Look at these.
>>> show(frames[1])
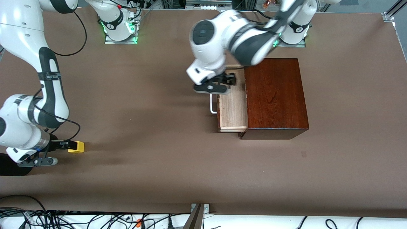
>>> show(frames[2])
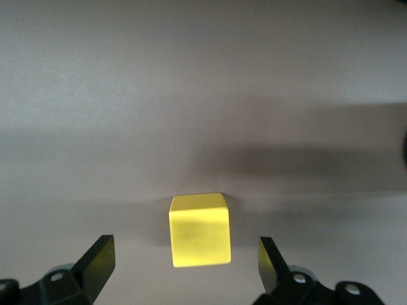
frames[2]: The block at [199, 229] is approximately 5.0 cm in width.
